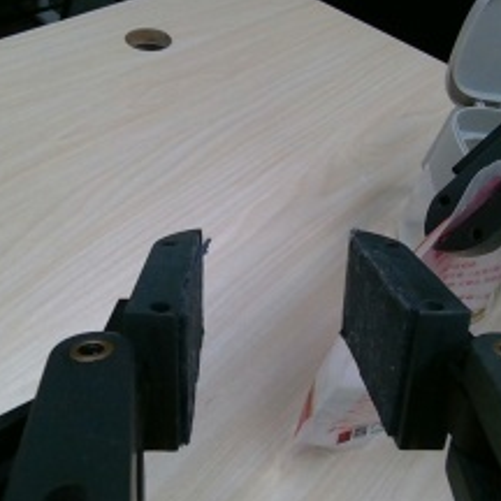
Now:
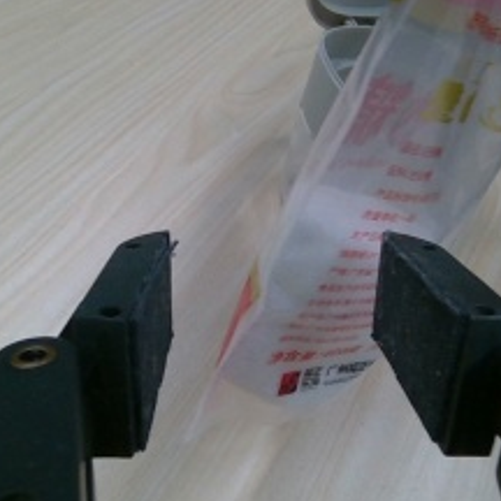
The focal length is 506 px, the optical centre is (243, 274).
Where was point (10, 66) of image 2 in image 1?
[188, 101]
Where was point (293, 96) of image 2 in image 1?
[415, 153]
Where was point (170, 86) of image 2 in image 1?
[312, 132]
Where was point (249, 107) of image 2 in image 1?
[376, 158]
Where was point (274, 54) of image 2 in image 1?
[402, 115]
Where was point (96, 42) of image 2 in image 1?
[255, 89]
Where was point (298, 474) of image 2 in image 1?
[388, 451]
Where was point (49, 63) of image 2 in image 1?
[218, 102]
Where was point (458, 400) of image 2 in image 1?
on the gripper
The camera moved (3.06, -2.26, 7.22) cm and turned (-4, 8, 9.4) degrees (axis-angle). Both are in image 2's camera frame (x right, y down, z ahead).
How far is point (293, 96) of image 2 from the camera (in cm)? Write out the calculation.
Match in image 1: (415, 153)
Lens distortion: small
Corrected for the turn = (415, 153) rotated by (4, -8, -9.4) degrees = (318, 99)
Shift in x = 318 − 293 = 25 px
Pixels from centre = 318 − 243 = 75 px
Depth = (focal length × move right − pixels from centre × move ahead) / shift = (506 × 3.06 − 75 × 7.22) / 25 = (1548.36 − 541.5) / 25 = 1006.86 / 25 = 40.3 cm
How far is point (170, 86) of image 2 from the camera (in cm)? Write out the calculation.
Match in image 1: (312, 132)
Lens distortion: small
Corrected for the turn = (312, 132) rotated by (4, -8, -9.4) degrees = (215, 90)
Shift in x = 215 − 170 = 45 px
Pixels from centre = 215 − 243 = -28 px
Depth = (focal length × move right − pixels from centre × move ahead) / shift = (506 × 3.06 − (-28) × 7.22) / 45 = (1548.36 − (-202.16)) / 45 = 1750.52 / 45 = 38.9 cm
